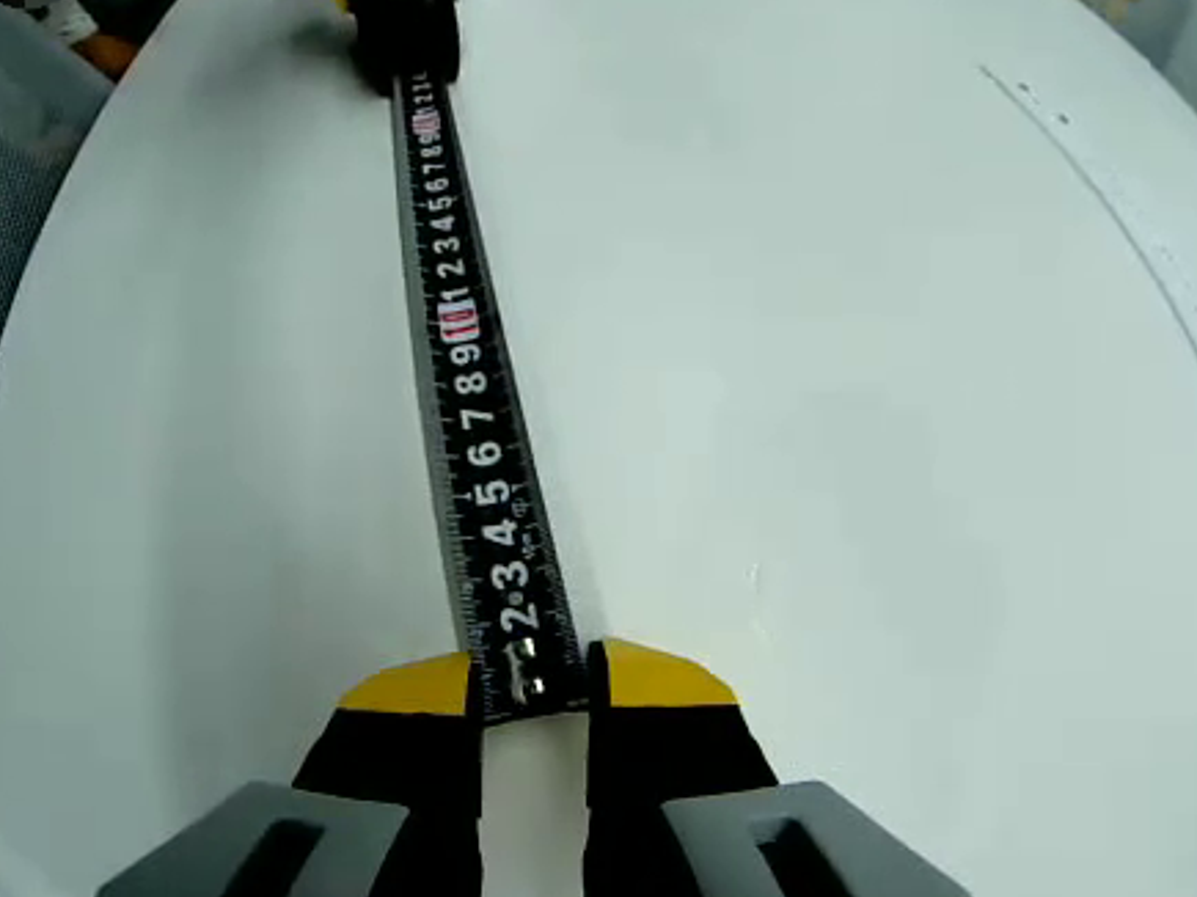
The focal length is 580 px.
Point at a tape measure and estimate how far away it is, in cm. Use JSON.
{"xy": [507, 584], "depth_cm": 12.1}
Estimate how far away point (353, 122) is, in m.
0.230
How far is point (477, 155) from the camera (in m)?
0.210
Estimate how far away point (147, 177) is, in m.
0.228
